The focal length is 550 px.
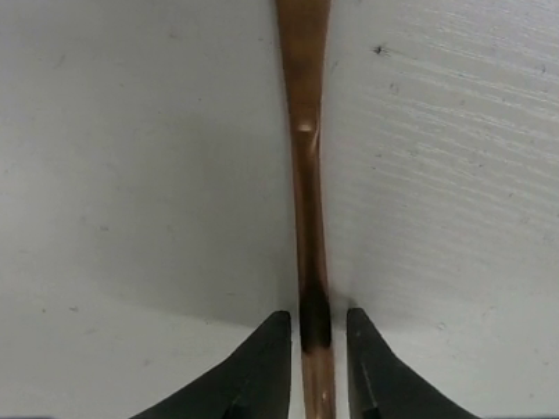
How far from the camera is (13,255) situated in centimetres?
15.2

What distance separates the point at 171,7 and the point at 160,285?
0.227ft

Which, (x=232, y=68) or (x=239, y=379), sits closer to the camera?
(x=239, y=379)

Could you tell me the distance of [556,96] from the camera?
0.376 ft

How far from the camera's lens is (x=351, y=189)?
0.130 m

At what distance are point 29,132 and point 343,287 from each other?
8.4 centimetres

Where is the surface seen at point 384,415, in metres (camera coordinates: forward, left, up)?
(0.074, -0.015, -0.029)

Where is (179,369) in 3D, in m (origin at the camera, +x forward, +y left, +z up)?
(0.161, 0.029, -0.047)

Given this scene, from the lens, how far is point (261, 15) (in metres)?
0.118

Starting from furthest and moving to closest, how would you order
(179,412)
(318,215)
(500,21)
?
(318,215), (500,21), (179,412)

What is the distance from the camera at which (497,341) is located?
0.142 metres

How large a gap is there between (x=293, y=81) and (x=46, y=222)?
0.242 ft

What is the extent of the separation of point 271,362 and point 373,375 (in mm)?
23

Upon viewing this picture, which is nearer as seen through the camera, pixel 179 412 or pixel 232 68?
pixel 179 412

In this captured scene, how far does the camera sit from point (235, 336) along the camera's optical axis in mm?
153

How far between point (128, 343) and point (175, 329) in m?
0.016

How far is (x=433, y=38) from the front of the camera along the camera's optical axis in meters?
0.114

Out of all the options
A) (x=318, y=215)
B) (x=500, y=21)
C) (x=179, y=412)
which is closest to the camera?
(x=179, y=412)

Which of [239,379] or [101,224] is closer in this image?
[239,379]

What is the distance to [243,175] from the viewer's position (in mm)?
133

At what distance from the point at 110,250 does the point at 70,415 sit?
6.5 centimetres

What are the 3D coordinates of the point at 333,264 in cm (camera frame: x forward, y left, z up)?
(13.9, -1.4, -1.4)

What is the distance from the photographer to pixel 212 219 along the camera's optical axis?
13.9 cm
